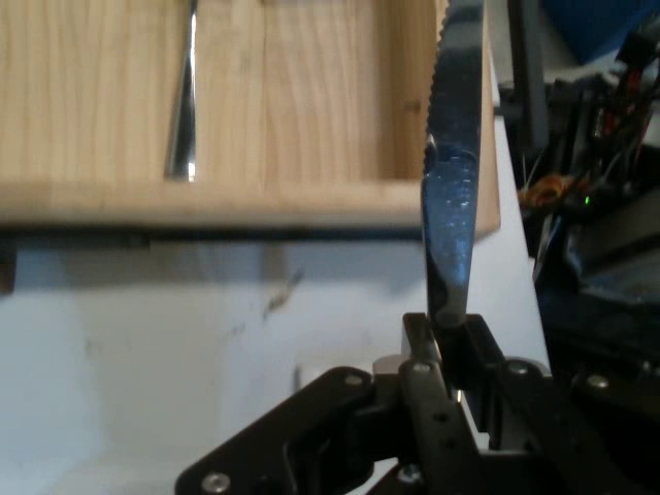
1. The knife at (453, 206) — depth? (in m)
0.171 m
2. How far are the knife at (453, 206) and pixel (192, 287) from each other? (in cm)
28.1 cm
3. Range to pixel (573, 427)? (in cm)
11.1 cm
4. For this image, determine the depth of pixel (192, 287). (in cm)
41.9 cm
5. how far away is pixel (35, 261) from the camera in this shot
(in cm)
41.1 cm
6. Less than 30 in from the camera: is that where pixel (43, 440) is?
yes
